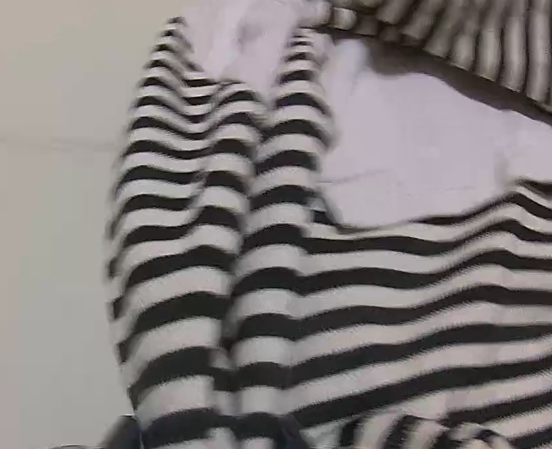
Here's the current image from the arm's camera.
Estimate how far from the lens point (x=25, y=59) is. I'd say 0.251 m.
Checking: how far is point (x=119, y=333) from my camera right now? I'd estimate 0.172 m.
whats closer to the camera point (x=513, y=264) or point (x=536, y=153) Point (x=513, y=264) is closest.
Depth-wise, point (x=457, y=160) or point (x=275, y=394): which comes first? Point (x=275, y=394) sits closer.
Depth of point (x=294, y=400) from the viewer? Roughly 0.163 m.
